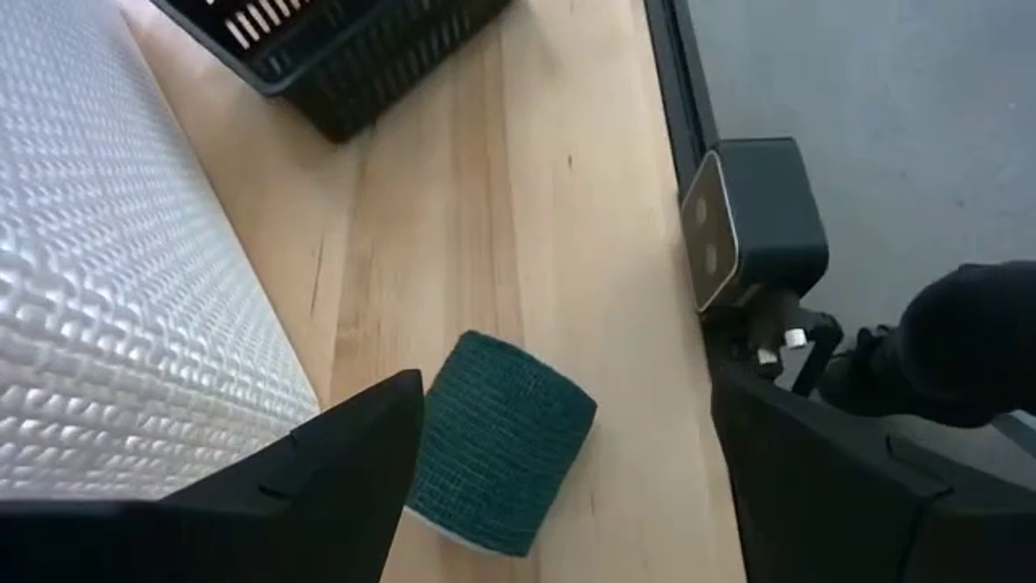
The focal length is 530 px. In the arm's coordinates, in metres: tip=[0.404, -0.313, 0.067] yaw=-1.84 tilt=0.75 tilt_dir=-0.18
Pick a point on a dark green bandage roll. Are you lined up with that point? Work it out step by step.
Dark green bandage roll: at (509, 413)
Spot straight below the gripper: (573, 429)
Gap right in the picture ≈ -0.019 m
Gap up in the picture ≈ 0.003 m
Picture right, in the arm's axes = (cos(yaw), sin(yaw)) = (cos(-1.84), sin(-1.84)) = (-0.266, -0.964)
Picture up, in the arm's axes = (-sin(yaw), cos(yaw)) = (0.964, -0.266)
Move = gap right × picture right + gap up × picture up = -0.019 × (-0.266, -0.964) + 0.003 × (0.964, -0.266) = (0.008, 0.018) m
Goal = tip + move = (0.404, -0.313) + (0.008, 0.018) = (0.412, -0.295) m
Distance to move = √(0.008² + 0.018²) = 0.01970 m
Lined up (within 0.02 m)? 0.01970 < 0.02, so yes
